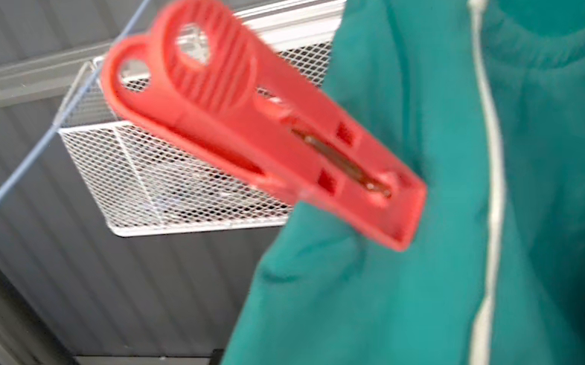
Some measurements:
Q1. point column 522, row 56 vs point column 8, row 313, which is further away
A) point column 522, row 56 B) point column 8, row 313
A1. B)

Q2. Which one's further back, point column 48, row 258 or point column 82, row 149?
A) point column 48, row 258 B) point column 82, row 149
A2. A)

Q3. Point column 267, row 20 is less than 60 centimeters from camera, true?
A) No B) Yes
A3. B)

